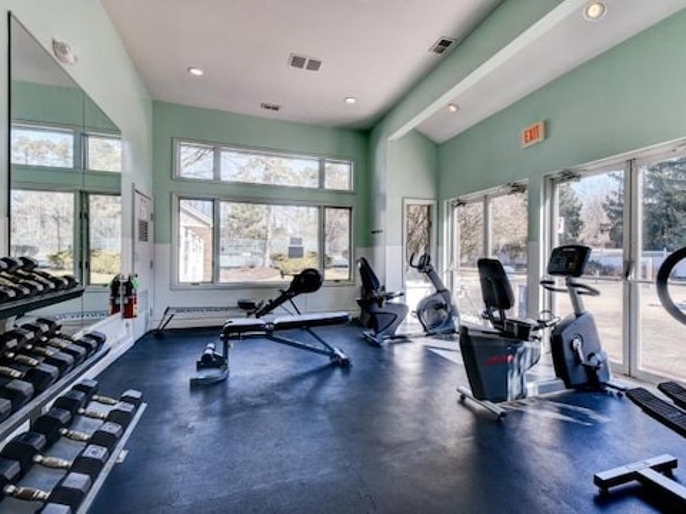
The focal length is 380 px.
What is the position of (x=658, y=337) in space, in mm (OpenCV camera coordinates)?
(2964, 760, 3399)

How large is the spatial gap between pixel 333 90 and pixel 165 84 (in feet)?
7.91

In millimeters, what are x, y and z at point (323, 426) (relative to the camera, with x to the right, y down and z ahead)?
(-133, 1216, 2760)

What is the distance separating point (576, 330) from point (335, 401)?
85.2 inches

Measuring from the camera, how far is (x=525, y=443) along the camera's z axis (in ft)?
7.93

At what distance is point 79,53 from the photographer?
11.3 feet

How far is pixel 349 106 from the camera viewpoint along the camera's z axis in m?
6.20

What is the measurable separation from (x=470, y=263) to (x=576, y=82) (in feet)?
9.74

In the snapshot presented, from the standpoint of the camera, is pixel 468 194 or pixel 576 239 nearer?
pixel 576 239

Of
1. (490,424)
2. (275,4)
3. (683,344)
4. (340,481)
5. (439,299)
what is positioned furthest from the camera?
(439,299)

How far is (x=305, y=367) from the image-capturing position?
4159 millimetres

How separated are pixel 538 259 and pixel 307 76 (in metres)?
3.85

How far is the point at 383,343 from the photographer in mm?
5161

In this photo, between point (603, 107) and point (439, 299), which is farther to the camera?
point (439, 299)

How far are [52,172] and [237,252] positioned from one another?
12.5 ft

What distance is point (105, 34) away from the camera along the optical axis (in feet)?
13.3

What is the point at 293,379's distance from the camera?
3804 millimetres

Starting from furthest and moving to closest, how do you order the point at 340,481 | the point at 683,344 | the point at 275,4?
the point at 275,4 → the point at 683,344 → the point at 340,481

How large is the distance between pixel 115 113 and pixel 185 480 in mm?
3897

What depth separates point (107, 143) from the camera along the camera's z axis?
4069 millimetres

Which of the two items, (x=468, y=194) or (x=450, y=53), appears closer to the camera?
(x=450, y=53)

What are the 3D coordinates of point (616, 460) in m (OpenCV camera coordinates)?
(1.65, 1.23, 2.20)

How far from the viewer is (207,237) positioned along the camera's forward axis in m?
6.64
